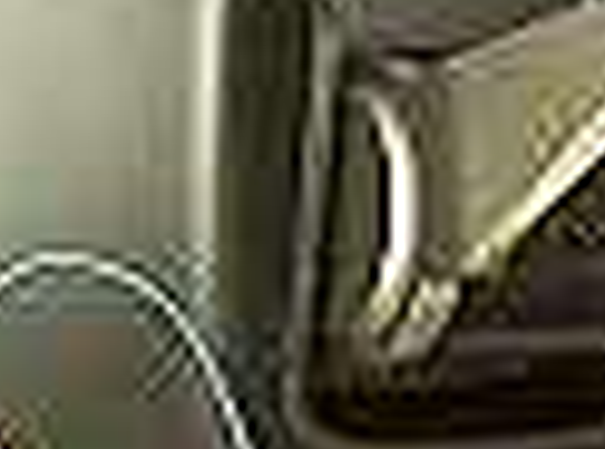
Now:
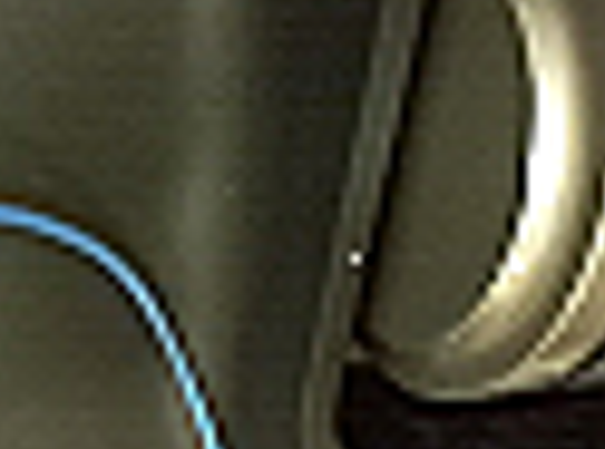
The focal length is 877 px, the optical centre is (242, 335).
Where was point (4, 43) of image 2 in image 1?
[91, 162]
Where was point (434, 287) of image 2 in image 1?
[356, 290]
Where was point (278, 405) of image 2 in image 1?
[269, 388]
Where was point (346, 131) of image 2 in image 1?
[297, 201]
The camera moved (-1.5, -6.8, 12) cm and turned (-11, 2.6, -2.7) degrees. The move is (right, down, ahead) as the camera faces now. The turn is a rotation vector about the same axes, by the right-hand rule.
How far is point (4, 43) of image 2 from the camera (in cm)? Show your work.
Match in image 1: (91, 162)
Lens distortion: small
Corrected for the turn = (91, 162) rotated by (11, -2.6, 2.7) degrees = (52, -33)
Parallax in y = -33 − 43 = -76 px
Pixels from centre = -33 − 335 = -368 px
Depth = (focal length × move down − pixels from centre × move ahead) ÷ parallax = (877 × (-6.8) − (-368) × 12) ÷ (-76) = (-5963.6 − (-4416)) ÷ (-76) = -1547.6 ÷ (-76) = 20.4 cm
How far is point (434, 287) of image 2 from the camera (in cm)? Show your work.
Match in image 1: (356, 290)
Lens distortion: small
Corrected for the turn = (356, 290) rotated by (11, -2.6, 2.7) degrees = (324, 123)
Parallax in y = 123 − 287 = -164 px
Pixels from centre = 123 − 335 = -212 px
Depth = (focal length × move down − pixels from centre × move ahead) ÷ parallax = (877 × (-6.8) − (-212) × 12) ÷ (-164) = (-5963.6 − (-2544)) ÷ (-164) = -3419.6 ÷ (-164) = 20.9 cm
